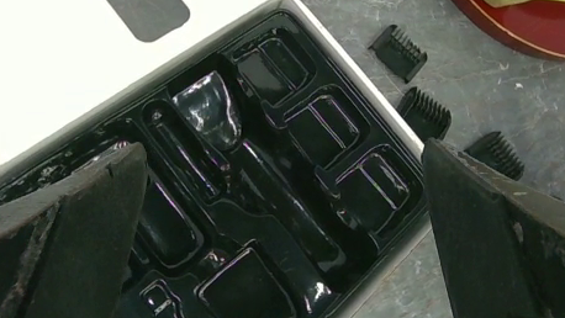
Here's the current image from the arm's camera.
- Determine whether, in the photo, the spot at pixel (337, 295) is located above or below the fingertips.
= below
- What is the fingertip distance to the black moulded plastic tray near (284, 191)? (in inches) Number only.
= 8.1
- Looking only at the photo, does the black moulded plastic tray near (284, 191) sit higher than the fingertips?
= no
